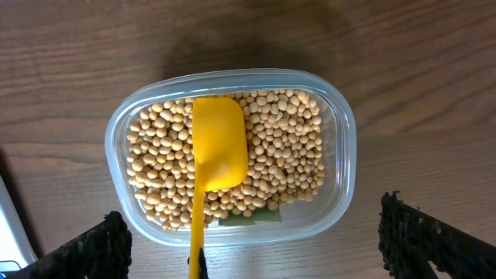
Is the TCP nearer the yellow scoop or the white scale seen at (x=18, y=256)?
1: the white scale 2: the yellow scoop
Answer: 2
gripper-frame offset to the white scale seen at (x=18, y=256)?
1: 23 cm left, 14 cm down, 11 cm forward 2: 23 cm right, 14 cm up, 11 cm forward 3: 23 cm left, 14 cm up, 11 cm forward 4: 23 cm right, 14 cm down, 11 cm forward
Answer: 1
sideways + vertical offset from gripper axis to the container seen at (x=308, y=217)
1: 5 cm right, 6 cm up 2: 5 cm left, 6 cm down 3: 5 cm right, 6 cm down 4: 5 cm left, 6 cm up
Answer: 3
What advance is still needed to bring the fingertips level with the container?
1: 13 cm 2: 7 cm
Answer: 2
